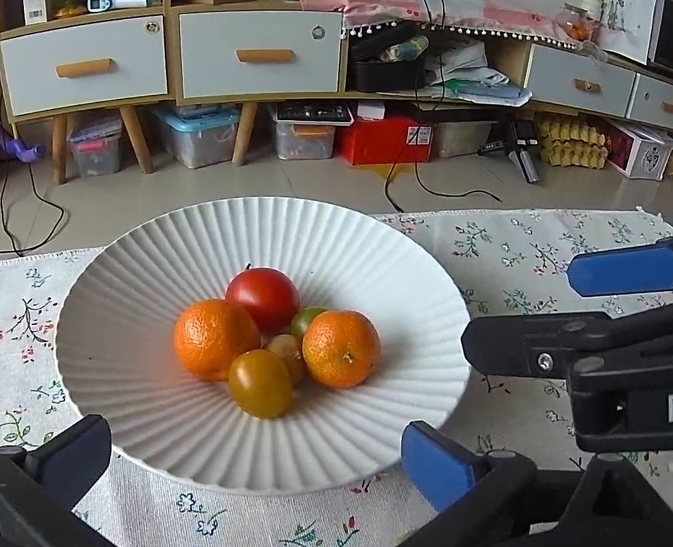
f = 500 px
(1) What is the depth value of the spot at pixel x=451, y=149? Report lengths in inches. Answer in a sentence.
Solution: The spot at pixel x=451, y=149 sits 52.1in from the camera.
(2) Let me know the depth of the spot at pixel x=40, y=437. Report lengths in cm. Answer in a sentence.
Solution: The spot at pixel x=40, y=437 is at a depth of 20.5cm.
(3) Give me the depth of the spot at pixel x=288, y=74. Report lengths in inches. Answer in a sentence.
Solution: Along the camera's viewing axis, the spot at pixel x=288, y=74 is 41.1in out.
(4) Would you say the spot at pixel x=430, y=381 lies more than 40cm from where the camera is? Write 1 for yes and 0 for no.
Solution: 0
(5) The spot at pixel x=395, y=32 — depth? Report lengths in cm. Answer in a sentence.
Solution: The depth of the spot at pixel x=395, y=32 is 103.7cm.
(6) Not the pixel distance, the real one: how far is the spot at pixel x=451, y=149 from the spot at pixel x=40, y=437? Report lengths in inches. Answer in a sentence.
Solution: From the spot at pixel x=451, y=149 to the spot at pixel x=40, y=437 it is 50.6in.
